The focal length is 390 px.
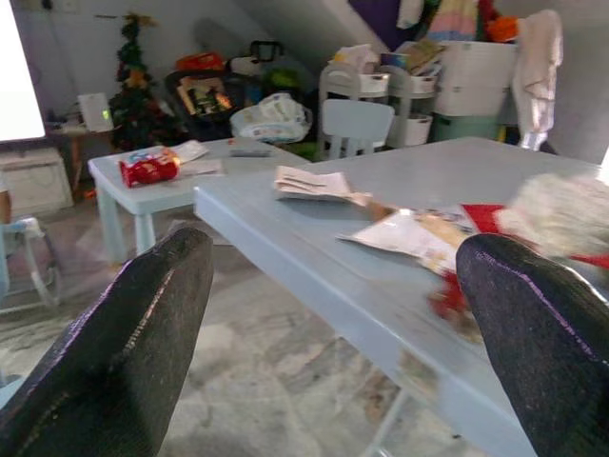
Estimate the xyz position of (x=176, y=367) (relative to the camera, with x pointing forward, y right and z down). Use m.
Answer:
(0.077, -0.025, 0.029)

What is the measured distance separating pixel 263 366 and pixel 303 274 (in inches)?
34.93

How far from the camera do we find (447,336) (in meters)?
0.285

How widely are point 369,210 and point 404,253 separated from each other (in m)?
0.090

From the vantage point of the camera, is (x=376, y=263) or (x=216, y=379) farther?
(x=216, y=379)

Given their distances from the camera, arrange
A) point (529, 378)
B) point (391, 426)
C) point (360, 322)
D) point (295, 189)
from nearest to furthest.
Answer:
point (529, 378) < point (360, 322) < point (295, 189) < point (391, 426)

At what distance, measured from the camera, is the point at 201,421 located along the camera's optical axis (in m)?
0.991

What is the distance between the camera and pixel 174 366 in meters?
0.075

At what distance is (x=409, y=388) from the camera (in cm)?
28.9

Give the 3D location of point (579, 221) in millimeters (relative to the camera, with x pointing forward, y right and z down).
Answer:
(403, 290, -1)

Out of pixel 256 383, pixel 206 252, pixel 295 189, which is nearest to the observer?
pixel 206 252

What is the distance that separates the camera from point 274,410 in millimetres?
1027

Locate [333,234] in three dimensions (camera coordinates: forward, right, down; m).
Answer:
(0.420, 0.033, 0.013)

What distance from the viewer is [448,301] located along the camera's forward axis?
29.6 cm

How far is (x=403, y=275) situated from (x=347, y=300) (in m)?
0.066

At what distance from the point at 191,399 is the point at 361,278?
89.3 cm

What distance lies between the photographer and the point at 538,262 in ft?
0.251

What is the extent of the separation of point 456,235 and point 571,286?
308 mm

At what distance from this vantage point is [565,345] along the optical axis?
6.3 cm

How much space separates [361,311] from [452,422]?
0.099 metres

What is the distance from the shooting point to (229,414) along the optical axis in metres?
1.010

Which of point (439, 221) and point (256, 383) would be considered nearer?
point (439, 221)

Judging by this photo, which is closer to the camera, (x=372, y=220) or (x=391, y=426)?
(x=372, y=220)
